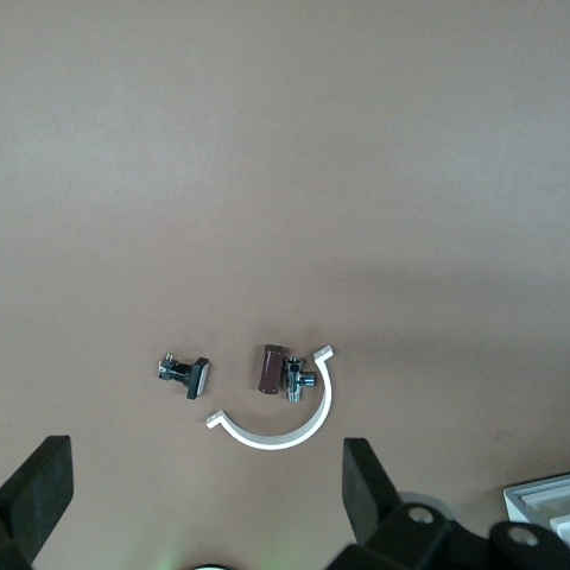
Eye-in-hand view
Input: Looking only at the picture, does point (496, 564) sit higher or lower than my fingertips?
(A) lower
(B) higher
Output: A
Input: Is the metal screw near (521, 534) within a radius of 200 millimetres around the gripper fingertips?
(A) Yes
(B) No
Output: A
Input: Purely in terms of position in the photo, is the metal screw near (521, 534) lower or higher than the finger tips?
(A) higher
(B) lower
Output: B
